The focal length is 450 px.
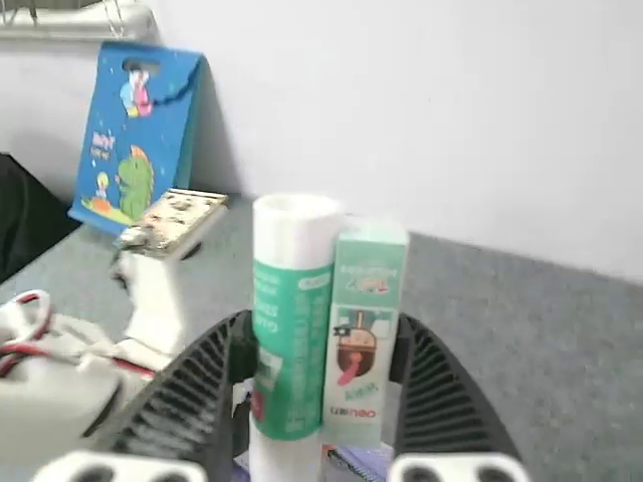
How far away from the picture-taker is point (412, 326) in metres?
0.121

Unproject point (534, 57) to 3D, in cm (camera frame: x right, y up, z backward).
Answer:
(18.2, 16.4, -40.6)

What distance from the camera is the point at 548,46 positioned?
39.6 centimetres

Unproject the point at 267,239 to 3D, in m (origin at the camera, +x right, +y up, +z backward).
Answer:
(-0.015, 0.001, -0.106)

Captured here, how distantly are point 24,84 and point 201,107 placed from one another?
38.8 cm

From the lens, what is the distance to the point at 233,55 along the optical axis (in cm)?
56.3

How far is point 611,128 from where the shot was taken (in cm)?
40.9

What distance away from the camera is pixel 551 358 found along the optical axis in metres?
0.432

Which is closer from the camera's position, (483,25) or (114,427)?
(114,427)

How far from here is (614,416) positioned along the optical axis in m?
0.381

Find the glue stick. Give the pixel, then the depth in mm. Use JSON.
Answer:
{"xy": [290, 322], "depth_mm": 111}

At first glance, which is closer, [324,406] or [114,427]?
[114,427]

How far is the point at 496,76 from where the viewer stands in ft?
1.414

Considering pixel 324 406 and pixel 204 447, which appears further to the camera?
pixel 324 406

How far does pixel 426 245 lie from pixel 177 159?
349 mm

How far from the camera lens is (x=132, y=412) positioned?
3.24 inches

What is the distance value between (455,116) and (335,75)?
0.471 feet

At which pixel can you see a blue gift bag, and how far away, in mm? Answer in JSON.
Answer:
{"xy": [137, 151], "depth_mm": 637}

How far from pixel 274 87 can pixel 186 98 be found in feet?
0.405
